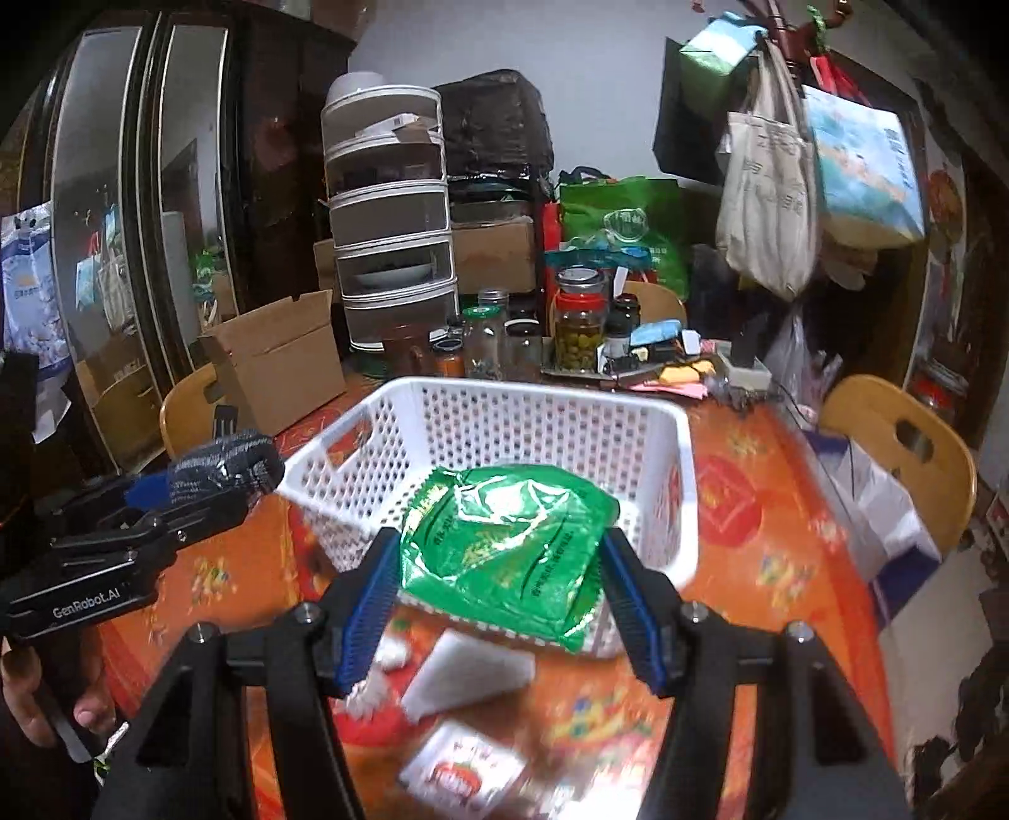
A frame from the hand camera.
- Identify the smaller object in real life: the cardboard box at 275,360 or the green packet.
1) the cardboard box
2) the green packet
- 2
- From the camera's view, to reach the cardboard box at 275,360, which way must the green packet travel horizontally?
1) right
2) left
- 2
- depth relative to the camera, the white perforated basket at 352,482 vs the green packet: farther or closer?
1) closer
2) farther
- 2
